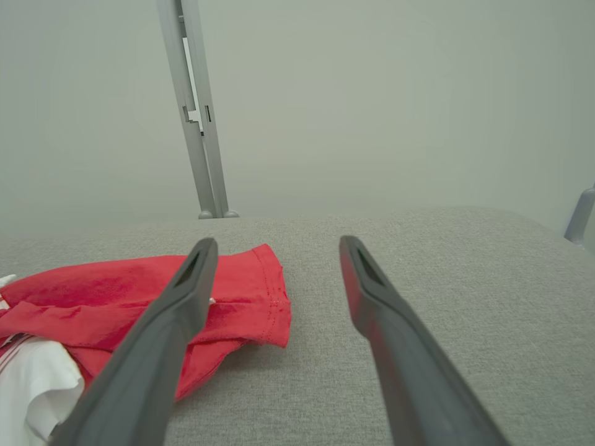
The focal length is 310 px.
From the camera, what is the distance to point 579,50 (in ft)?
2.24

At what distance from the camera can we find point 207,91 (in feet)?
2.16

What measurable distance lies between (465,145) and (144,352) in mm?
847

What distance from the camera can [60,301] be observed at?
0.796ft

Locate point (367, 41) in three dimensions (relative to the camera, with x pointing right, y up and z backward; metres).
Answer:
(0.143, 0.374, -0.641)

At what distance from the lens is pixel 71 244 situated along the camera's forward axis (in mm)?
407

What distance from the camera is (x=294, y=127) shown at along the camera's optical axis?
0.71 meters

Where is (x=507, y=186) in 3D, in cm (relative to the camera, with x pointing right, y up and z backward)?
(53.1, 9.3, -82.1)

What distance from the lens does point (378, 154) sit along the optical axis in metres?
0.76

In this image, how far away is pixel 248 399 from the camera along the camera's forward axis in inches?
8.33

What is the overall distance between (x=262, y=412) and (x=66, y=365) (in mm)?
137

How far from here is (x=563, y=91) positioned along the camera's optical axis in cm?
72.2

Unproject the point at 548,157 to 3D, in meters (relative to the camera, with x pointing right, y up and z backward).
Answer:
(0.613, 0.161, -0.793)

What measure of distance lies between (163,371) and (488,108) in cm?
85.6

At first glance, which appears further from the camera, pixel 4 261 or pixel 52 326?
pixel 4 261

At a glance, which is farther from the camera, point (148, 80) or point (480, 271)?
point (148, 80)

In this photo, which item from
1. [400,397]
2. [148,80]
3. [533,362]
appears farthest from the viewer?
[148,80]

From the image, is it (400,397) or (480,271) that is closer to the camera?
(400,397)

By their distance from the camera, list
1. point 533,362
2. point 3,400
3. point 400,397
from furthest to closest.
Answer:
point 533,362 → point 3,400 → point 400,397

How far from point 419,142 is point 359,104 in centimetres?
17.3

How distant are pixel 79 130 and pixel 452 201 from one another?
3.114 ft

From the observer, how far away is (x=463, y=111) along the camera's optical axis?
72.3 cm

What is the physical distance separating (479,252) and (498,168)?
1.762ft
